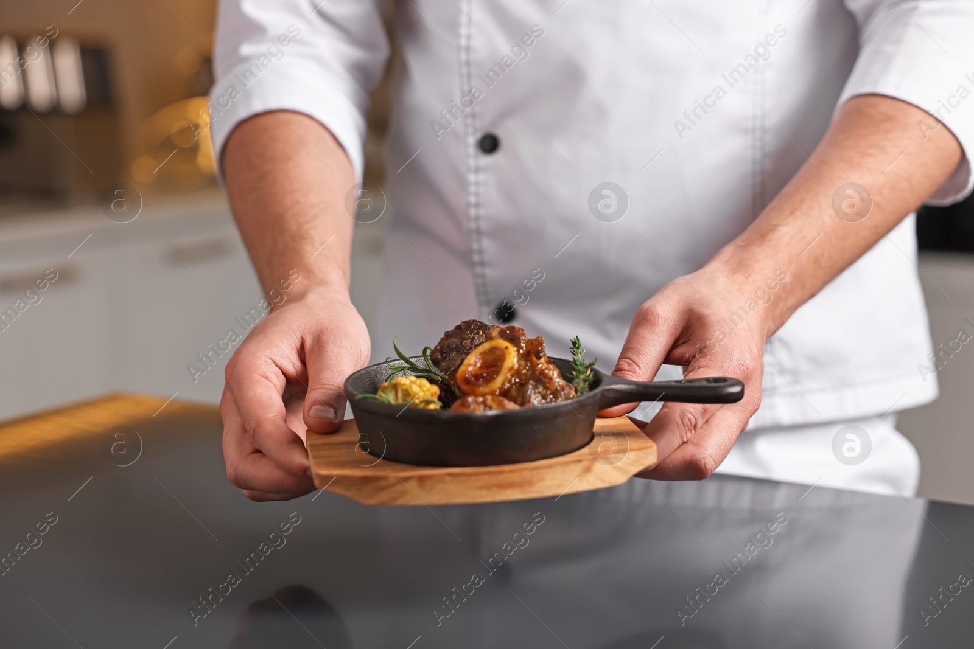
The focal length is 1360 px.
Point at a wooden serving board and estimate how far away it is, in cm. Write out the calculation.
Location: (476, 481)
Edge pixels: (313, 475), (655, 463)
Span in pixels = √((655 − 313)² + (475 − 463)²) = 342 px
True span ≈ 20.5 cm
Depth = focal length × true span / span in pixels = 1360 × 20.5 / 342 = 81.5 cm
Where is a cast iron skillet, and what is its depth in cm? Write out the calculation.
Location: (509, 423)
Edge pixels: (360, 435), (742, 394)
Span in pixels = √((742 − 360)² + (435 − 394)²) = 384 px
True span ≈ 23.3 cm
Depth = focal length × true span / span in pixels = 1360 × 23.3 / 384 = 82.5 cm
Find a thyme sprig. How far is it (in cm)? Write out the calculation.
Location: (581, 368)
Edge pixels: (577, 336), (584, 393)
Span in pixels = √((584 − 577)² + (393 − 336)²) = 57 px
True span ≈ 3.8 cm
Depth = focal length × true span / span in pixels = 1360 × 3.8 / 57 = 90.7 cm
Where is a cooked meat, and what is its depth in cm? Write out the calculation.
Location: (500, 365)
Edge pixels: (437, 343), (574, 388)
Span in pixels = √((574 − 437)² + (388 − 343)²) = 144 px
True span ≈ 9.4 cm
Depth = focal length × true span / span in pixels = 1360 × 9.4 / 144 = 88.8 cm
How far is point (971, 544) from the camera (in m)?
0.92
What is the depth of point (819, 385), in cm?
120.9
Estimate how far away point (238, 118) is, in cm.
121.4
